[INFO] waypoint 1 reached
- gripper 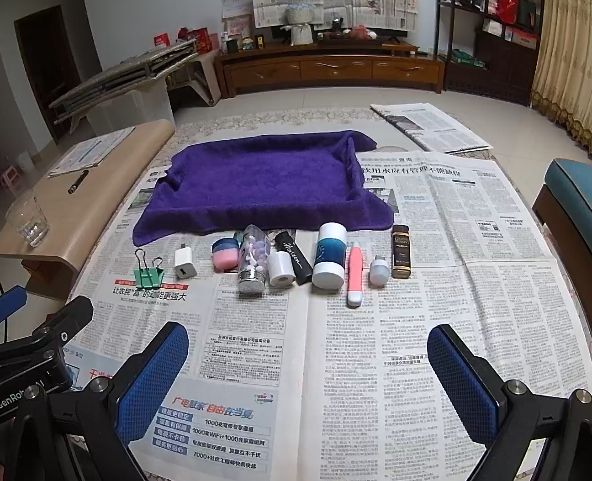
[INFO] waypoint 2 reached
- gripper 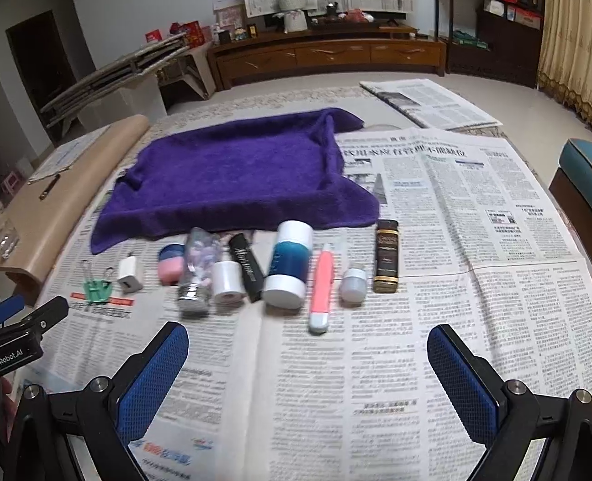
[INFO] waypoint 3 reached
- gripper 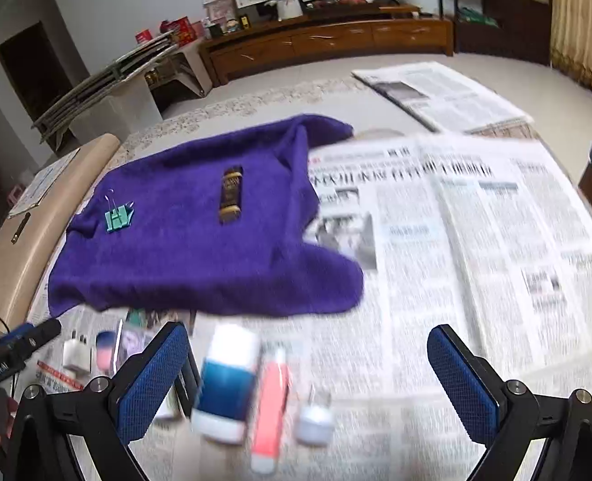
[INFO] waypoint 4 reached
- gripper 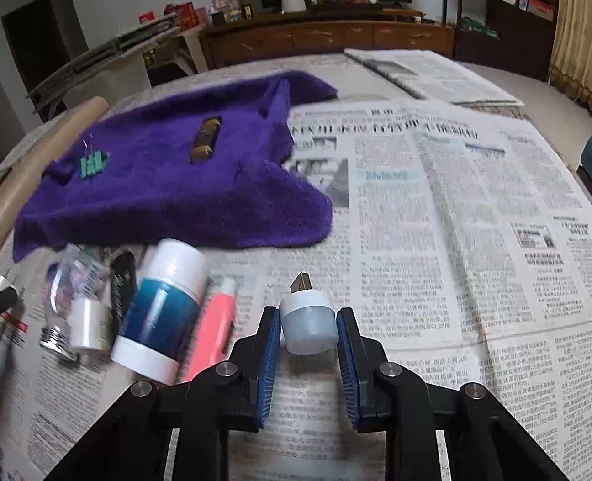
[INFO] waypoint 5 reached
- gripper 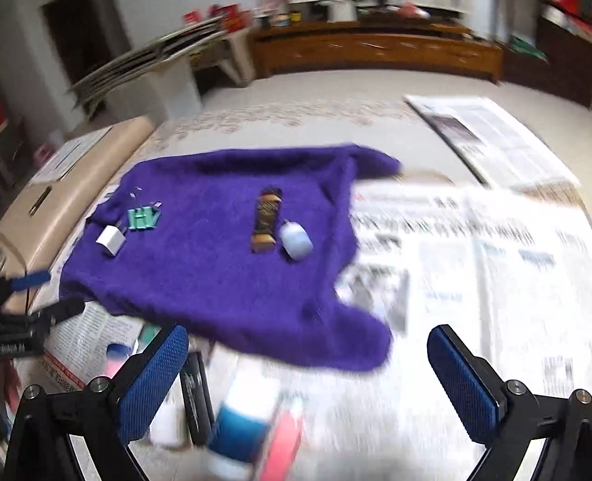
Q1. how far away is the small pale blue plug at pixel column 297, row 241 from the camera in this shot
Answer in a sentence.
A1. From the viewpoint of this photo, the small pale blue plug at pixel column 297, row 241 is 24.4 cm away.

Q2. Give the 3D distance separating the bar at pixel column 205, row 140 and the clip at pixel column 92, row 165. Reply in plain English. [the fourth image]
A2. Straight-line distance, the bar at pixel column 205, row 140 to the clip at pixel column 92, row 165: 17.4 cm.

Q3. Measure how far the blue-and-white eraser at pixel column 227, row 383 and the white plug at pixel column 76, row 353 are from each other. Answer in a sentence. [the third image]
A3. Going straight from the blue-and-white eraser at pixel column 227, row 383 to the white plug at pixel column 76, row 353 covers 19.8 cm.

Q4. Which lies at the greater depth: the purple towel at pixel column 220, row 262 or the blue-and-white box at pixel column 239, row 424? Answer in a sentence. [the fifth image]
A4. Comparing how far the purple towel at pixel column 220, row 262 and the blue-and-white box at pixel column 239, row 424 are from the camera, the farther is the purple towel.

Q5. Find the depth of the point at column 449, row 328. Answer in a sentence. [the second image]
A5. Along the camera's viewing axis, the point at column 449, row 328 is 9.1 cm out.

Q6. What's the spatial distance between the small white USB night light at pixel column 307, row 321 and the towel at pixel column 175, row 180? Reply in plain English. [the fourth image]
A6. Straight-line distance, the small white USB night light at pixel column 307, row 321 to the towel at pixel column 175, row 180: 19.5 cm.

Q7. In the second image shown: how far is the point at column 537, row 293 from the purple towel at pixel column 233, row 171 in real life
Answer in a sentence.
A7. Measured point to point, the purple towel at pixel column 233, row 171 and the point at column 537, row 293 are 40.7 cm apart.

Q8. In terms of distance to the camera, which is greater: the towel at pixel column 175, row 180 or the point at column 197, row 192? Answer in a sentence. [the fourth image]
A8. Of the pair the towel at pixel column 175, row 180 and the point at column 197, row 192, the one farther out is the towel at pixel column 175, row 180.

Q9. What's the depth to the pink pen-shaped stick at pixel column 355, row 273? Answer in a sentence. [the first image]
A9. The z-distance from the camera to the pink pen-shaped stick at pixel column 355, row 273 is 31.4 cm.

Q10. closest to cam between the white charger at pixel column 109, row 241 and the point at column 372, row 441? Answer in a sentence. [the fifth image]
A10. When the white charger at pixel column 109, row 241 and the point at column 372, row 441 are compared by distance to the camera, the closer is the point at column 372, row 441.

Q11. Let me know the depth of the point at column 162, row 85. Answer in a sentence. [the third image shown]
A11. In camera coordinates, the point at column 162, row 85 has a depth of 182.5 cm.

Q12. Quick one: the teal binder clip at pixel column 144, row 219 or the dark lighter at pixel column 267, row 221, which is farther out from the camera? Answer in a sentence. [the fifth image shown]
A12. Comparing the dark lighter at pixel column 267, row 221 with the teal binder clip at pixel column 144, row 219, the object at greater depth is the teal binder clip.

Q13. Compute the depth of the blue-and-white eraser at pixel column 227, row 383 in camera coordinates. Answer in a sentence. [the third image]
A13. The depth of the blue-and-white eraser at pixel column 227, row 383 is 15.0 cm.

